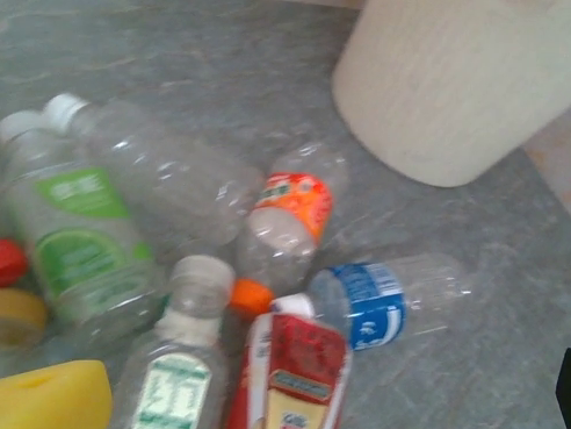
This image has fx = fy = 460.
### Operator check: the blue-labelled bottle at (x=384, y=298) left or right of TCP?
right

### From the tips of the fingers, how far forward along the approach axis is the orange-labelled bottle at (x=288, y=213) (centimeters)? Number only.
23.0

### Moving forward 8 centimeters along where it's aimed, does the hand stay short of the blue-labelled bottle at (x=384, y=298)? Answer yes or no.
Yes

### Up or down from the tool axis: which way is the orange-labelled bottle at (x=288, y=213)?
down

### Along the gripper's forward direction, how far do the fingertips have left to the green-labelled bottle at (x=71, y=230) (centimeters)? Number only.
15.7

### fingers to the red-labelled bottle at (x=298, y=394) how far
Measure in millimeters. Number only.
178

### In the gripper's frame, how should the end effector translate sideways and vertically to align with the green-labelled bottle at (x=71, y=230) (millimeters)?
151 to the left / 56 down

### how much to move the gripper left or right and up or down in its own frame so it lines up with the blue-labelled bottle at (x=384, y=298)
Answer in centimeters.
3.7 to the right / 12.7 down

